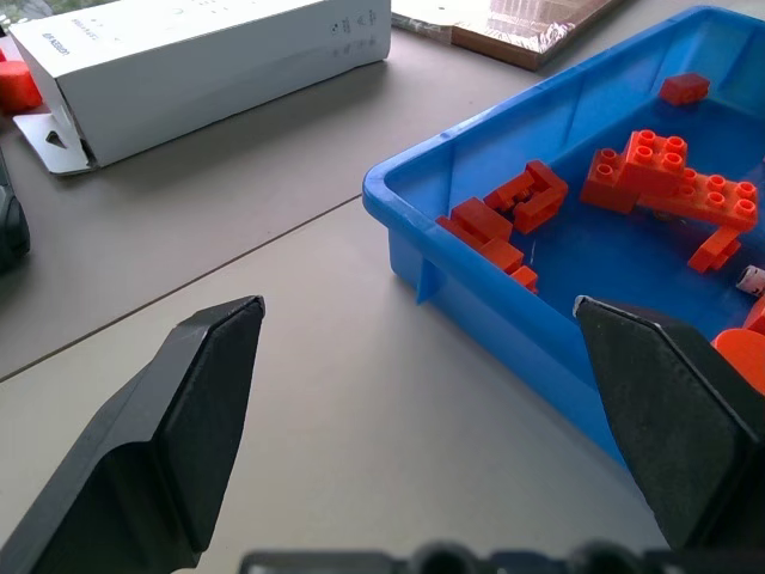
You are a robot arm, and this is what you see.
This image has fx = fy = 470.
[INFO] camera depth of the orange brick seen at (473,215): 24.2 centimetres.
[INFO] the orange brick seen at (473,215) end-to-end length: 3.1 centimetres.
